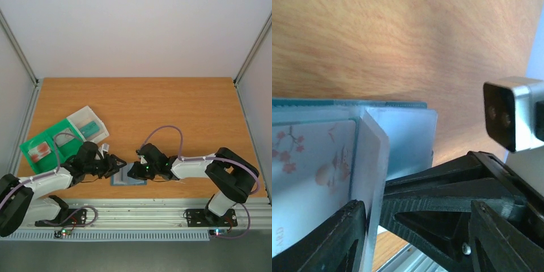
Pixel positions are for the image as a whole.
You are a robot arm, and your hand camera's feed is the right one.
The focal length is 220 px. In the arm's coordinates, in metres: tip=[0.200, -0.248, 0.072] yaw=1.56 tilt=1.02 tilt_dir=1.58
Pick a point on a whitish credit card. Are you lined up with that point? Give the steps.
Whitish credit card: pixel (304, 175)
Spot straight below the gripper: (370, 190)
Gap right in the image ≈ -0.016 m
Gap up in the image ≈ 0.009 m
Image right, in the arm's axes = (cos(yaw), sin(yaw)) = (cos(1.56), sin(1.56)) = (0.011, 1.000)
Image up, in the arm's axes = (-sin(yaw), cos(yaw)) = (-1.000, 0.011)
Move = gap right * image right + gap up * image up = -0.016 * (0.011, 1.000) + 0.009 * (-1.000, 0.011) = (-0.009, -0.016) m
Target = tip + move = (0.200, -0.248) + (-0.009, -0.016) = (0.191, -0.264) m
Distance to move = sqrt((-0.009)^2 + (-0.016)^2) = 0.018 m
Lined up (within 0.02 m)? 0.018 < 0.02, so yes
